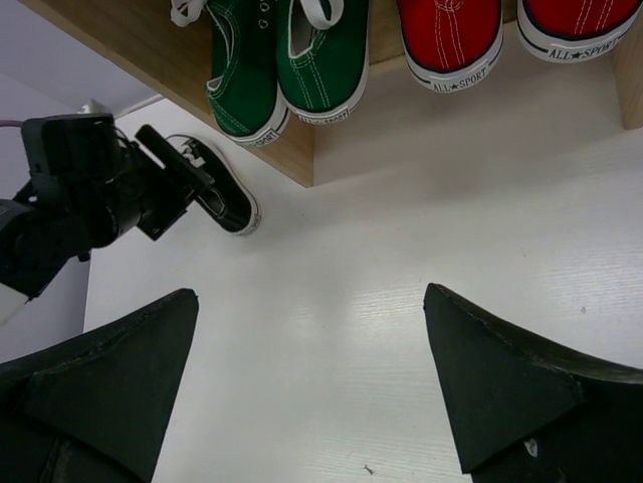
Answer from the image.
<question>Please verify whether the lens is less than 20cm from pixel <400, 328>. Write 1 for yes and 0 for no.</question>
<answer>0</answer>
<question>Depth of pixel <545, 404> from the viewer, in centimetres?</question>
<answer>About 6.9cm.</answer>
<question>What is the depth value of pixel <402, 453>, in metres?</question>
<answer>About 0.443m.</answer>
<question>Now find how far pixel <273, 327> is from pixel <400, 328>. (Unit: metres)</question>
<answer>About 0.181m.</answer>
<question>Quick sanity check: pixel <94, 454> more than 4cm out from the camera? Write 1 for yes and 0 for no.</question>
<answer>1</answer>
